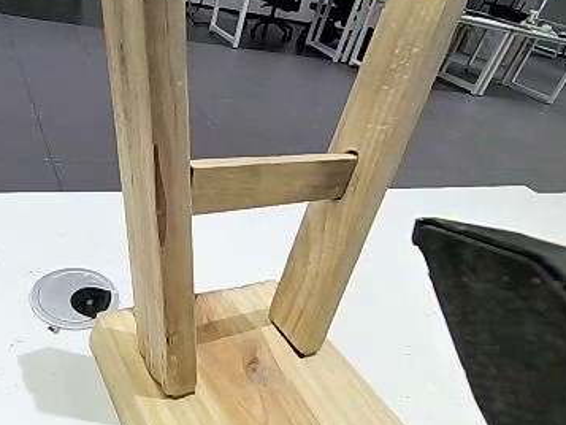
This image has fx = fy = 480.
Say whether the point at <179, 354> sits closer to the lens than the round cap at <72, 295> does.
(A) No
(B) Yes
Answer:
(B) Yes
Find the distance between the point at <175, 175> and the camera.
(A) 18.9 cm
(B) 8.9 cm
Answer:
(A) 18.9 cm
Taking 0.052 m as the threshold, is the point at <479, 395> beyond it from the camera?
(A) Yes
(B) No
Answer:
(A) Yes
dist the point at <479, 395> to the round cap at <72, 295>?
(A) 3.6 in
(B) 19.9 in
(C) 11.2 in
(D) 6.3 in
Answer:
(C) 11.2 in
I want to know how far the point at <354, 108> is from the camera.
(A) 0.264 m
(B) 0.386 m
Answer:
(A) 0.264 m
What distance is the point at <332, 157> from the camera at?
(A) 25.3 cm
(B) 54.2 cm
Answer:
(A) 25.3 cm
